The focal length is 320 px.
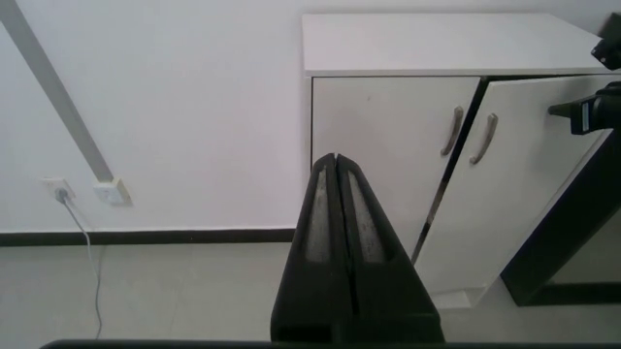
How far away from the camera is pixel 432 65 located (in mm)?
454

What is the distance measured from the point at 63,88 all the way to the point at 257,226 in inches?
25.67

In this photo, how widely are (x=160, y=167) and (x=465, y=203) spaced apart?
790 millimetres

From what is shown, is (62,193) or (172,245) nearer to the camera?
(62,193)

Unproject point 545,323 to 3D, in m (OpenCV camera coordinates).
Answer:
(0.734, 0.452, 0.983)

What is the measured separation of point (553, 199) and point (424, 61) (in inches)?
16.78

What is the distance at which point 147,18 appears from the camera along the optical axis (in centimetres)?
65.0

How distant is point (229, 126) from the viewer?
82.6cm

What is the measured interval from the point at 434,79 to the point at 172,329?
0.96 metres

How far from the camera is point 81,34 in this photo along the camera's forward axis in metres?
0.66

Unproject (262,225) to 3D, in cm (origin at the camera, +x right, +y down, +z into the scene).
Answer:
(-16.2, 16.3, 110.0)

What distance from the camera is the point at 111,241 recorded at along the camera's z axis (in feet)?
3.68

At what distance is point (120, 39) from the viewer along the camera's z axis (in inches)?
26.52

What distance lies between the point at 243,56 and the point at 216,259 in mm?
693

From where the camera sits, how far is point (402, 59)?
0.47 m

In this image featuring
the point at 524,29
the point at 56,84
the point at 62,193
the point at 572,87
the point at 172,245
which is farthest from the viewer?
the point at 172,245

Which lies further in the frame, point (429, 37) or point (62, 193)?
point (62, 193)

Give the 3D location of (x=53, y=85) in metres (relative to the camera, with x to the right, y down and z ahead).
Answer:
(-0.584, -0.210, 0.725)

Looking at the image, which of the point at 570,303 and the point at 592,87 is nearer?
the point at 592,87

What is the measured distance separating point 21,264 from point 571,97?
1.56m

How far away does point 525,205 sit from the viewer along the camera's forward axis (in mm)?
654

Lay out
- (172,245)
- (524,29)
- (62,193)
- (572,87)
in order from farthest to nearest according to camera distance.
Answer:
(172,245)
(62,193)
(524,29)
(572,87)

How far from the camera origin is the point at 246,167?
3.018 feet
